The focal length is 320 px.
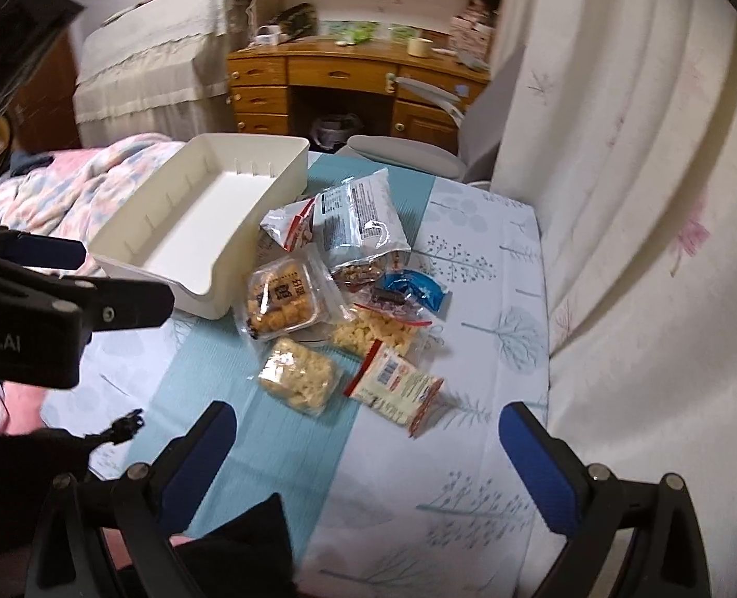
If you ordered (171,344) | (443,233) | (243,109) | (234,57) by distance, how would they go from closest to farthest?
(171,344) < (443,233) < (234,57) < (243,109)

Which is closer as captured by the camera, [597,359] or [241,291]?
[597,359]

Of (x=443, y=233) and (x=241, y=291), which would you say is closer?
(x=241, y=291)

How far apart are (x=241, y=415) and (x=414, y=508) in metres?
0.20

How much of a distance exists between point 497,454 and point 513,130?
52.9 cm

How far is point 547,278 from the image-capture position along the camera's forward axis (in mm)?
433

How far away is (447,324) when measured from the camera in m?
0.39

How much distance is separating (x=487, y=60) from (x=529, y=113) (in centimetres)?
106.3

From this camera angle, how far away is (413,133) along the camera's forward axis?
47.47 inches

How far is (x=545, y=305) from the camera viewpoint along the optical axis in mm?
414

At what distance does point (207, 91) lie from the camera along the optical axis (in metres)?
1.19

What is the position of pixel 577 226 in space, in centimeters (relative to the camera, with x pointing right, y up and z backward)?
(26.4, 9.5, -33.4)

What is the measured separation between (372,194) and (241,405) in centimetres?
30.5

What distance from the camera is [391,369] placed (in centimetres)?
30.9

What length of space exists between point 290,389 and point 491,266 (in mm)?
329

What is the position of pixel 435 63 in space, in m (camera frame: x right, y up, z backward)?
(0.261, 0.926, -0.976)

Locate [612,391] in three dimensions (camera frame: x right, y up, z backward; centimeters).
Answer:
(21.7, -8.0, -21.3)

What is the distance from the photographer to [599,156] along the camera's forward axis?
286 mm

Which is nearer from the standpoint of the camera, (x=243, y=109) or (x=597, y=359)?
(x=597, y=359)

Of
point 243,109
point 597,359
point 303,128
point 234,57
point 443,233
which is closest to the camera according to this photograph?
point 597,359

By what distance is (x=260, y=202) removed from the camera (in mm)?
367

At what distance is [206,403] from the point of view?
304 millimetres

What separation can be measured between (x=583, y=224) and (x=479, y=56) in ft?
4.37
